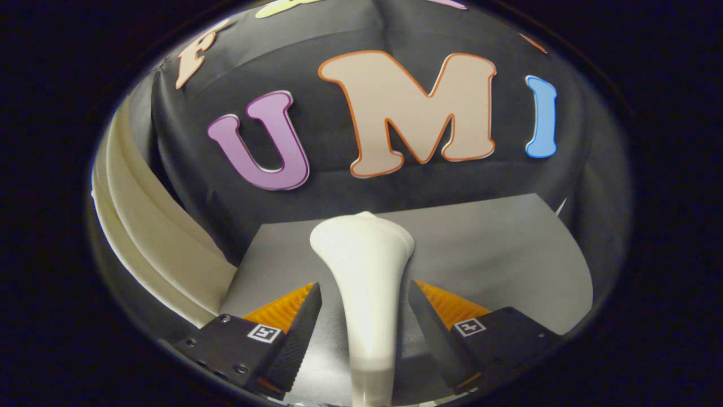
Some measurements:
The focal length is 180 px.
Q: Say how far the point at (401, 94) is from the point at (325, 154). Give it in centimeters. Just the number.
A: 20
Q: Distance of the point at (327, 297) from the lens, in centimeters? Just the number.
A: 21
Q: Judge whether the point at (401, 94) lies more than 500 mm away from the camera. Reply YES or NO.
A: NO
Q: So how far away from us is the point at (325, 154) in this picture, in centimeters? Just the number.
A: 34
